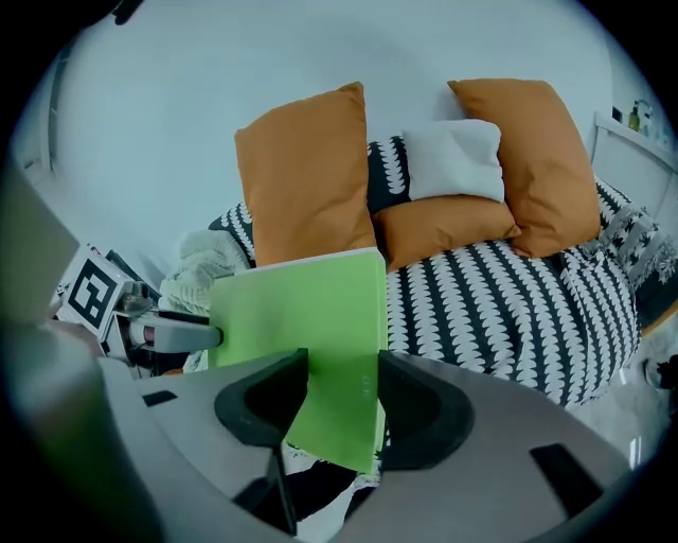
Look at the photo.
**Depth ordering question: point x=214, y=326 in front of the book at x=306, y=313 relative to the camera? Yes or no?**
No

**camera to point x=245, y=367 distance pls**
6.3 centimetres

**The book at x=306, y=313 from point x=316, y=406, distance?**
6.9 centimetres

